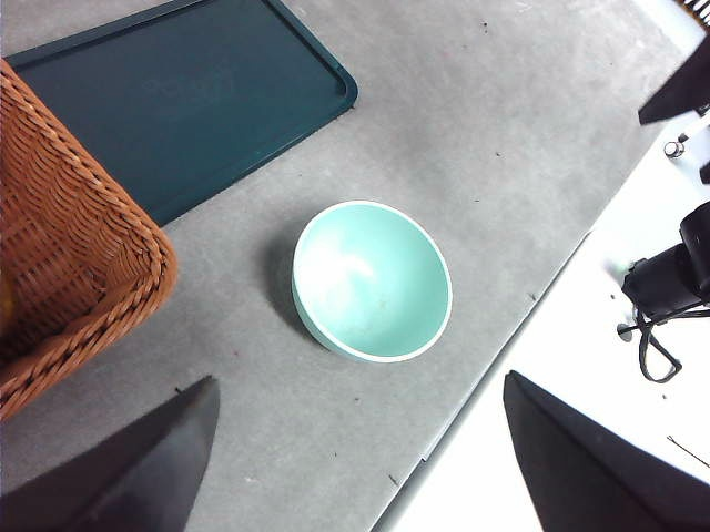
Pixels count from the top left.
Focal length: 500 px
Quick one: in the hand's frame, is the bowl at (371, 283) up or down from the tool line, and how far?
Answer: It's 0.085m down in the gripper's frame.
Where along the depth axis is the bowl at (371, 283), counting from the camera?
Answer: Maybe 0.410m.
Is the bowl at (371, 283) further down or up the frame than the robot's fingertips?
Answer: In the frame, the bowl at (371, 283) appears further up.
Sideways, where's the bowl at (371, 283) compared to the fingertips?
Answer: 0.005m right, more or less.
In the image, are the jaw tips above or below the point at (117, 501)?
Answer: In the image, the jaw tips are above the point at (117, 501).
